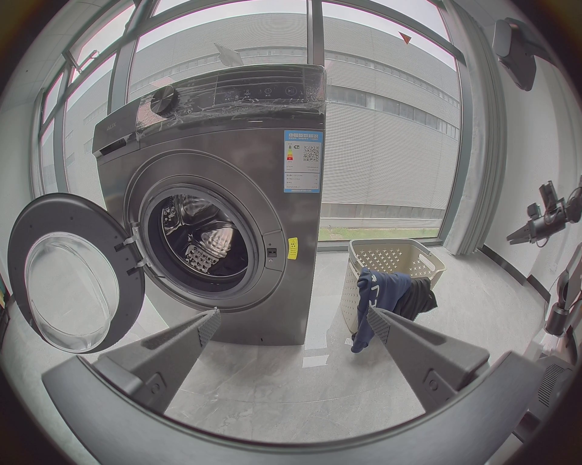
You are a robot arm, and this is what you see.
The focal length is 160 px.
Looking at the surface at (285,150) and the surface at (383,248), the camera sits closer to the surface at (285,150).
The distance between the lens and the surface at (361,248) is 65.9 cm.
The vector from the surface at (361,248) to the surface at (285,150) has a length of 56.0 cm.
